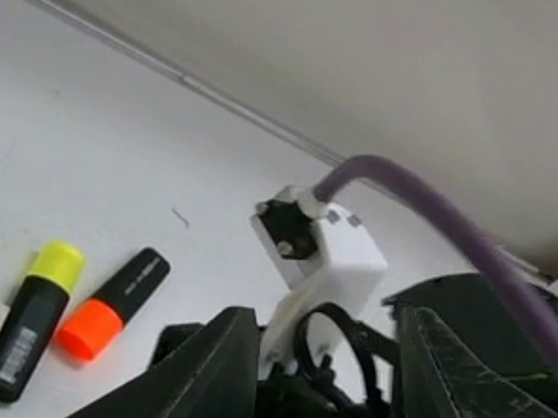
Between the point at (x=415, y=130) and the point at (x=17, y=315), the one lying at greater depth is the point at (x=415, y=130).
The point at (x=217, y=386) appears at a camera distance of eleven centimetres.
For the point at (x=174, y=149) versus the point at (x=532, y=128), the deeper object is the point at (x=532, y=128).
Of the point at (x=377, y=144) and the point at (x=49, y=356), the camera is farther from the point at (x=377, y=144).
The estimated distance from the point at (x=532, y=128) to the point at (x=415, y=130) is fourteen centimetres.
